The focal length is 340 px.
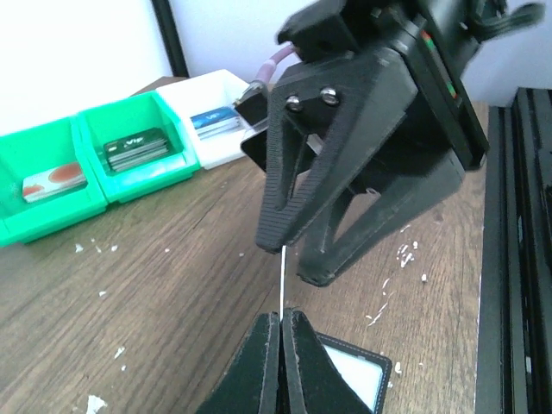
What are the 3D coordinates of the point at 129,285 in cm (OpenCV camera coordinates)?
(-15.2, 7.7, 34.2)

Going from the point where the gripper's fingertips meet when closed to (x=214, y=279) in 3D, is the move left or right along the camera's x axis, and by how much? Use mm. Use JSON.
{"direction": "left", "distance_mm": 65}

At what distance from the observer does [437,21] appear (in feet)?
0.442

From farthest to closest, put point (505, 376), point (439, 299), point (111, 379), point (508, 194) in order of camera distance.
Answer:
1. point (508, 194)
2. point (439, 299)
3. point (111, 379)
4. point (505, 376)

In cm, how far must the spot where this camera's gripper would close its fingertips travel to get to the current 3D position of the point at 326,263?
4.7

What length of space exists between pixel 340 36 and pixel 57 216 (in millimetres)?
389

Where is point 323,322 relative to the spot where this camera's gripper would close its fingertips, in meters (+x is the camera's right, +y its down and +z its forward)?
(0.037, 0.061, 0.194)

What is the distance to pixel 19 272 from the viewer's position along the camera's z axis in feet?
1.218

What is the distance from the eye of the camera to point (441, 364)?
253 mm

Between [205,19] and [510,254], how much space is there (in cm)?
73.6

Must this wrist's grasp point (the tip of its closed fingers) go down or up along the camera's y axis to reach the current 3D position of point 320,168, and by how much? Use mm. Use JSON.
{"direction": "up", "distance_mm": 49}

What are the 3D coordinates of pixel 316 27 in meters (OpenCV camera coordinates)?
(0.015, -0.072, 0.131)

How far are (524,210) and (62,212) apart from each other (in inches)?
20.50

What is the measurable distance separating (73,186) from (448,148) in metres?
0.504

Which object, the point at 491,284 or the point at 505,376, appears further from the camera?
the point at 491,284

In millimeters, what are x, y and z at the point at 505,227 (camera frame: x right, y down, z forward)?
(236, 18, 348)

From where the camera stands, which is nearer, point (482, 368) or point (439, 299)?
point (482, 368)

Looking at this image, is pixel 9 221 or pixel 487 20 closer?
pixel 487 20

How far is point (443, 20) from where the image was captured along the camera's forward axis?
5.39 inches

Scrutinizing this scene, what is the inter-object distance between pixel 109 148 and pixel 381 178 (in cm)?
48.1

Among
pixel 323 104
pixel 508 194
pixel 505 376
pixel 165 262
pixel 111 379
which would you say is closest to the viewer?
pixel 323 104

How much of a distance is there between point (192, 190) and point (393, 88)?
0.373 meters

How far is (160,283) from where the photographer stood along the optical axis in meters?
0.340

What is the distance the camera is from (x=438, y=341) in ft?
0.872

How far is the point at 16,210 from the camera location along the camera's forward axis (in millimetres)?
432

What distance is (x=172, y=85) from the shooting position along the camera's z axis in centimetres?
53.8

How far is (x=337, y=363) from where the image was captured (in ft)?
0.822
